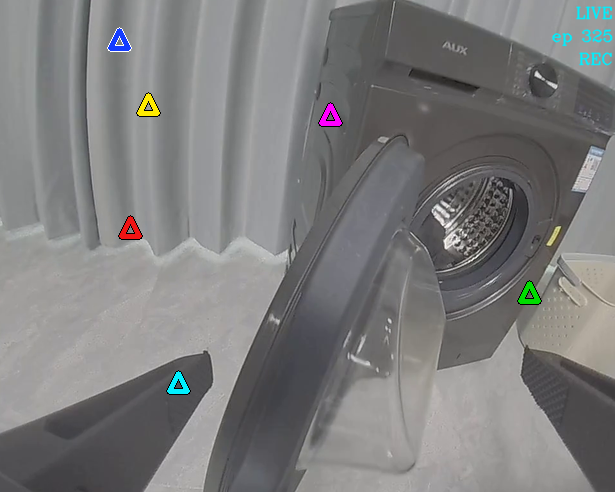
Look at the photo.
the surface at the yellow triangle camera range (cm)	85.1
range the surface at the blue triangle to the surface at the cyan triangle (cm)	101.9
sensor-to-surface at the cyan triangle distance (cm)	9.1
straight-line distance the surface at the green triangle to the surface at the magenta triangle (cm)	69.0
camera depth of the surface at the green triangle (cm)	77.4
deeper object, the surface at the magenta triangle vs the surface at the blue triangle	surface at the blue triangle
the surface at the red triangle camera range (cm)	111.7
